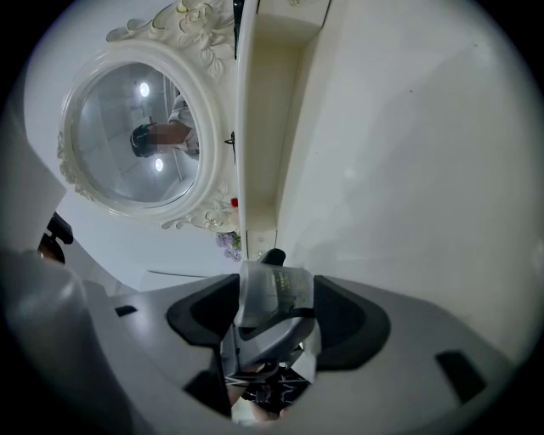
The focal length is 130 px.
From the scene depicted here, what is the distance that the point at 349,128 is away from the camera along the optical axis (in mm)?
77

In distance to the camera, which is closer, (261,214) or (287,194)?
(287,194)

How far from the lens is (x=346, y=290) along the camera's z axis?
64 millimetres

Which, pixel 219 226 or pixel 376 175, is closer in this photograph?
pixel 376 175

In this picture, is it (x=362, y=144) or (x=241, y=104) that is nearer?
(x=362, y=144)

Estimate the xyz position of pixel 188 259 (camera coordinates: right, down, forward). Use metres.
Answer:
(-0.534, 0.275, 0.680)

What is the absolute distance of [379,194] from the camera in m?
0.061

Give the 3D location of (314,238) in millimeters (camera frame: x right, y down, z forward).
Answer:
(45, 26, 140)

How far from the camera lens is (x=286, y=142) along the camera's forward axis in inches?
9.45

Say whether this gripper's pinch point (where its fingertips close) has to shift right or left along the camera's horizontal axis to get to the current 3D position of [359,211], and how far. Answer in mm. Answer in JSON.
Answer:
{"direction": "right", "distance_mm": 64}

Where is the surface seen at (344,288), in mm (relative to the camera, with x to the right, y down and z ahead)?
(42, 44, 66)

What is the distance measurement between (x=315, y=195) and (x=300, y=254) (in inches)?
3.59

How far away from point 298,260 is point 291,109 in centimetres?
26.5

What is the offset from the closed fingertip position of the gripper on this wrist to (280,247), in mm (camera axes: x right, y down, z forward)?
(19, 27, 200)

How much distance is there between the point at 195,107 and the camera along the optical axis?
17.4 cm

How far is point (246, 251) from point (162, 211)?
323 millimetres

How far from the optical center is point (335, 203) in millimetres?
104

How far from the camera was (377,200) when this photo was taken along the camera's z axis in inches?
2.46

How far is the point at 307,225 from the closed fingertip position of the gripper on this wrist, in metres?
0.081

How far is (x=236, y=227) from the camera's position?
1.466 ft

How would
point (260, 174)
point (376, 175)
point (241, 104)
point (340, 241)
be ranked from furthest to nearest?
point (260, 174) → point (241, 104) → point (340, 241) → point (376, 175)

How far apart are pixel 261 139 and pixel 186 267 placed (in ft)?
3.138

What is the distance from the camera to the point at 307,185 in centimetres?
15.6

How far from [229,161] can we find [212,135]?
0.072 meters

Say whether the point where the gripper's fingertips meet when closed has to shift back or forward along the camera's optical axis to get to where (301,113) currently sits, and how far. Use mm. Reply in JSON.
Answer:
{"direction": "forward", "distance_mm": 49}

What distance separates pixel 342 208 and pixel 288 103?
9.12 inches

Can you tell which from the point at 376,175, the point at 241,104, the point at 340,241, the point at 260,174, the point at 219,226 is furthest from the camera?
the point at 219,226
